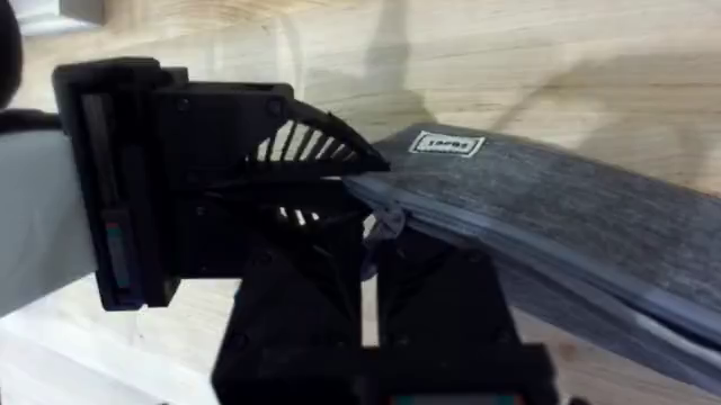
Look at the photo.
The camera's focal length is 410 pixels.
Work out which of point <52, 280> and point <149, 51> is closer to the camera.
point <52, 280>

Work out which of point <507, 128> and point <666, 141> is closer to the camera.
point <666, 141>

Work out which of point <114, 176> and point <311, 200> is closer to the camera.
point <114, 176>

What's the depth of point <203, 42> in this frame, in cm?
36.0 centimeters

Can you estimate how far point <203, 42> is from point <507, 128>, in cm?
27.1 centimeters

